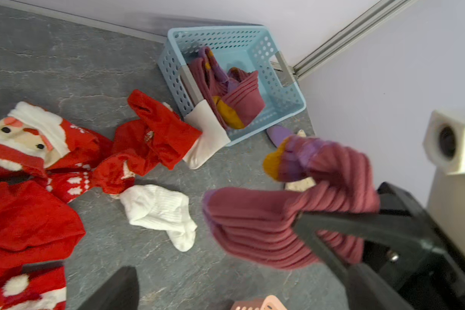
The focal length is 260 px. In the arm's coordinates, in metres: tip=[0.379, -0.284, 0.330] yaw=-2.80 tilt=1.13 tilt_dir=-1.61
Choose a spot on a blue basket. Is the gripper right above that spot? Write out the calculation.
Blue basket: pixel (176, 68)
Going straight down, the gripper lands at: (78, 291)
Error right in the picture: about 0.055 m
Error up in the picture: about 0.315 m
Picture right, in the arm's axes = (cos(yaw), sin(yaw)) = (cos(-2.80), sin(-2.80)) = (-0.942, -0.335)
Picture up, in the arm's axes = (-sin(yaw), cos(yaw)) = (0.335, -0.942)
Move = error right * picture right + error up * picture up = 0.055 * (-0.942, -0.335) + 0.315 * (0.335, -0.942) = (0.054, -0.315) m
Target = tip + move = (0.379, -0.284) + (0.054, -0.315) = (0.433, -0.599) m
Distance to move = sqrt(0.054^2 + (-0.315)^2) = 0.320 m
Lined up (within 0.02 m)? 0.320 >= 0.02, so no
